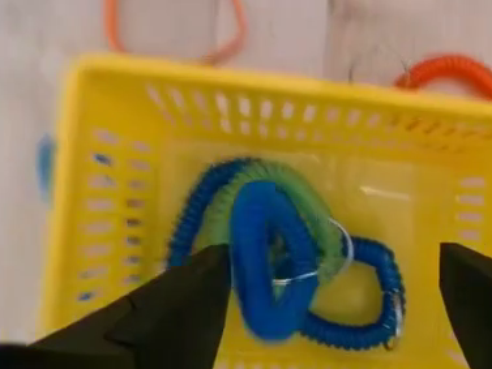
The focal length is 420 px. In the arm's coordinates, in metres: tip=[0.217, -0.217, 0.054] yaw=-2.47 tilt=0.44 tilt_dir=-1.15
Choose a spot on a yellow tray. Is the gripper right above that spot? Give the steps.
Yellow tray: at (433, 168)
Going straight down, the gripper lands at: (320, 256)
Gap right in the picture ≈ 0.054 m
Gap up in the picture ≈ 0.035 m
Picture right, in the arm's axes = (cos(yaw), sin(yaw)) = (cos(-2.47), sin(-2.47)) = (-0.783, -0.622)
Picture up, in the arm's axes = (-sin(yaw), cos(yaw)) = (0.622, -0.783)
Move = gap right × picture right + gap up × picture up = 0.054 × (-0.783, -0.622) + 0.035 × (0.622, -0.783) = (-0.021, -0.061) m
Goal = tip + move = (0.217, -0.217) + (-0.021, -0.061) = (0.196, -0.278) m
Distance to move = √((-0.021)² + (-0.061)²) = 0.065 m
Lined up (within 0.02 m)? 0.065 ≥ 0.02, so no
